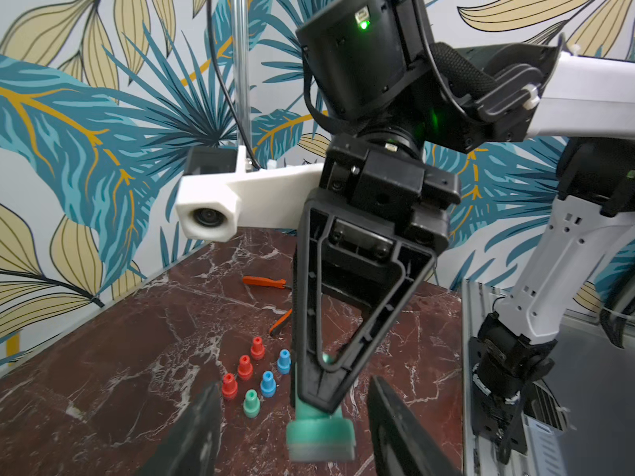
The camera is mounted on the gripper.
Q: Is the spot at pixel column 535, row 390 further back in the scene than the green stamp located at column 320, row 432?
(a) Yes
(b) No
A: (a) Yes
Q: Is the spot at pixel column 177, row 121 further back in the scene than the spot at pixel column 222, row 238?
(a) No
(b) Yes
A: (b) Yes
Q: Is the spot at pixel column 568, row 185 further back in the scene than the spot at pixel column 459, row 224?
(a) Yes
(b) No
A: (b) No
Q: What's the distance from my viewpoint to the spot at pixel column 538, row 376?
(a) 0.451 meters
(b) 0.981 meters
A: (a) 0.451 meters
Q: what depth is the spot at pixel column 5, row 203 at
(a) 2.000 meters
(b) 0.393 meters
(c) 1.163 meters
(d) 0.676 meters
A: (b) 0.393 meters
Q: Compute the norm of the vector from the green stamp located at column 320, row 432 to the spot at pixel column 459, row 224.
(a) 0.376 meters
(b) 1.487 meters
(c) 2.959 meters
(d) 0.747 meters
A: (d) 0.747 meters
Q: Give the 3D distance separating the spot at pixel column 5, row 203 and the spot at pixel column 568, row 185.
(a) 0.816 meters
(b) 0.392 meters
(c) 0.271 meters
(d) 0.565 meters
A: (a) 0.816 meters
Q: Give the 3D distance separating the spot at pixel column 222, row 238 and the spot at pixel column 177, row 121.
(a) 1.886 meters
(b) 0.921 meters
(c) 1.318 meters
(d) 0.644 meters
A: (d) 0.644 meters
